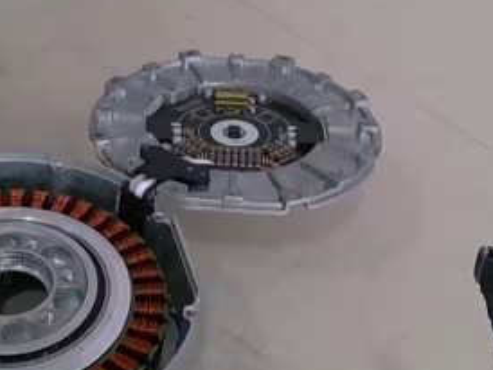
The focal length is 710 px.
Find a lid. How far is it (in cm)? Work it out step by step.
Position in the image: (240, 133)
Endpoints: (90, 127), (379, 139)
Size in the image = sqrt((379 - 90)^2 + (139 - 127)^2) = 289 px
Physical size ≈ 9.0 cm
Depth = focal length * physical size / size in the image = 710 * 9.0 / 289 = 22.1 cm
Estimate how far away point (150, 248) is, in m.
0.197
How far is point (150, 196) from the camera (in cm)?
19.4
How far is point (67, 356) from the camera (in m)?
0.158
